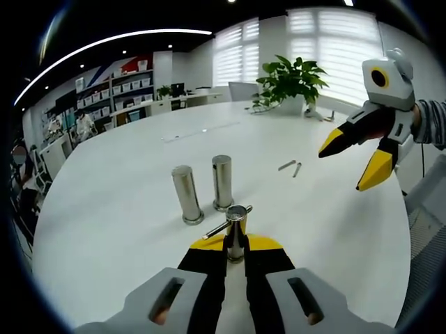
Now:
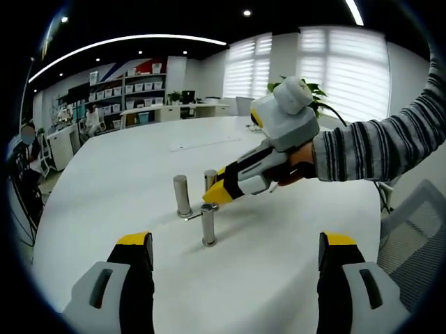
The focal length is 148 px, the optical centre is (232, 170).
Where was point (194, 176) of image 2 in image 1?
[197, 167]
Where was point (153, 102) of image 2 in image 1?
[143, 100]
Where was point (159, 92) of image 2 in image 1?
[147, 89]
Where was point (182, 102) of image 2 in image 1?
[172, 96]
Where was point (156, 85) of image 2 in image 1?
[144, 83]
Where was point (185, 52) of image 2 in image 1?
[170, 46]
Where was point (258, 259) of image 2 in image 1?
[303, 266]
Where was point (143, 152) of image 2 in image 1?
[134, 147]
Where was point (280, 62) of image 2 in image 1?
[269, 46]
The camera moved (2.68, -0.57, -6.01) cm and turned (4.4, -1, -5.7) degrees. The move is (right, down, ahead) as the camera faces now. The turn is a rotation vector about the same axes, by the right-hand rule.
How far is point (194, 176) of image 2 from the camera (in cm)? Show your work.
In image 1: (197, 167)
Lens distortion: small
Without the rotation = (197, 167) rotated by (-4.4, 1, 5.7) degrees = (200, 175)
Shift in x = 200 - 194 = 6 px, too small to triangulate
Depth by eye: about 32.3 cm
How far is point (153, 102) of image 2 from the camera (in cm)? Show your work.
In image 1: (143, 100)
Lens distortion: too large to triangulate
Depth by eye: about 403.2 cm
